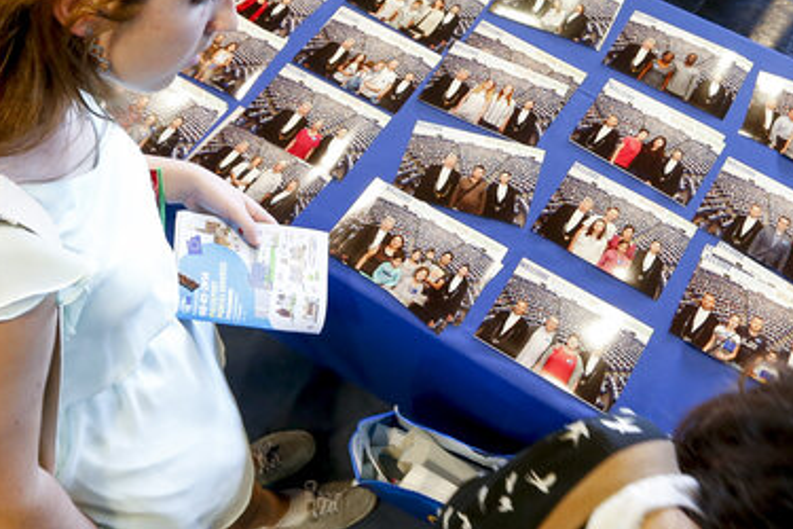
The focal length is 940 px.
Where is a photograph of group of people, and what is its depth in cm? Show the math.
Position in the image: (565, 335)
Opposite edges: (498, 297), (633, 371)
Size in the image = √((633 - 498)² + (371 - 297)²) = 154 px
Real size ≈ 18.5 cm
Distance from the camera = focal length · real size / size in the image = 940 · 18.5 / 154 = 112.9 cm
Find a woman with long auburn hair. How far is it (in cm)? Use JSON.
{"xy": [30, 108], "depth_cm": 81.9}
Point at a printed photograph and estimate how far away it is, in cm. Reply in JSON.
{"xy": [753, 318], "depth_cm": 114.3}
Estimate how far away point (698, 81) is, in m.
1.354
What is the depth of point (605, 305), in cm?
114.9
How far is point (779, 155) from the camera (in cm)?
128.6
